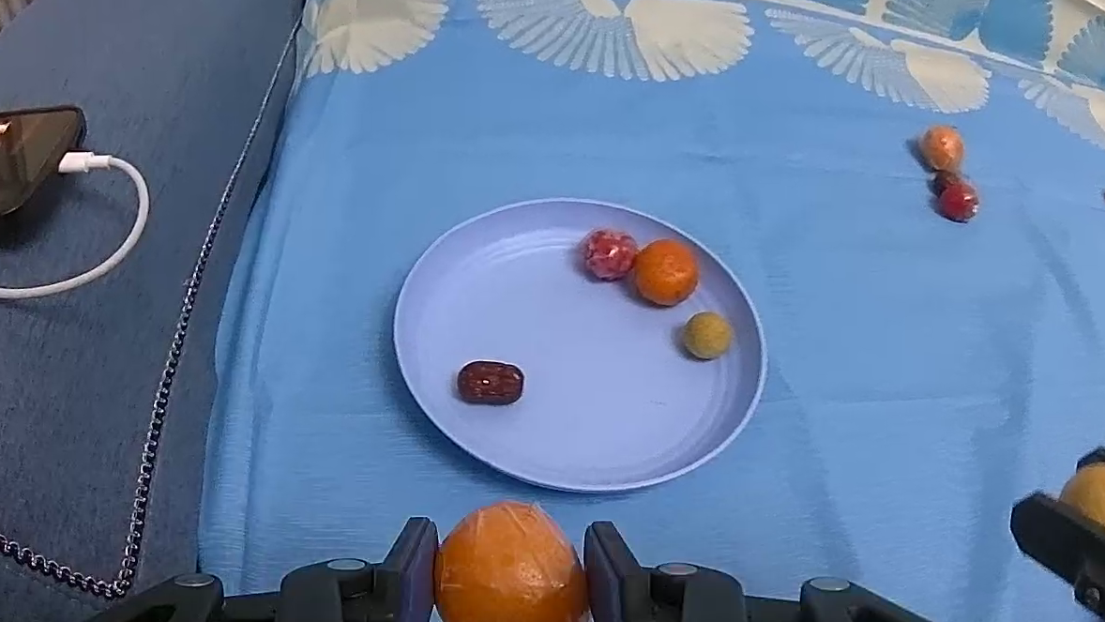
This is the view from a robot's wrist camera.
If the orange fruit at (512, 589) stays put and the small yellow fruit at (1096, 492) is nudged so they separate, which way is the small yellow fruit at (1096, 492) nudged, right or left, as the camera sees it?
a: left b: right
b
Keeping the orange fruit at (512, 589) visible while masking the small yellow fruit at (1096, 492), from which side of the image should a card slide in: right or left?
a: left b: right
b
